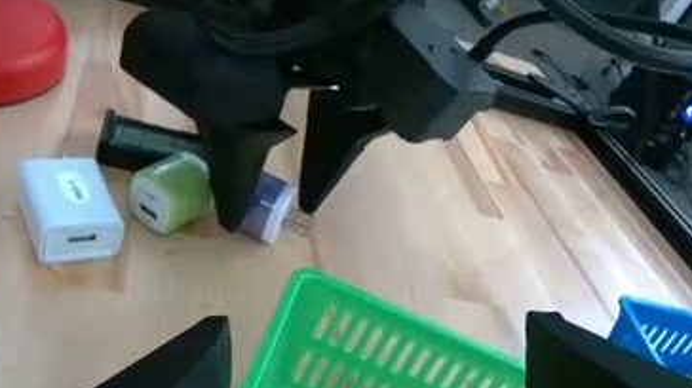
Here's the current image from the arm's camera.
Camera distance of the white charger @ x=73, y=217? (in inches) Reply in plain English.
Along the camera's viewing axis, the white charger @ x=73, y=217 is 10.6 inches out.
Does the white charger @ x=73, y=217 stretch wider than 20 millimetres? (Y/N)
Y
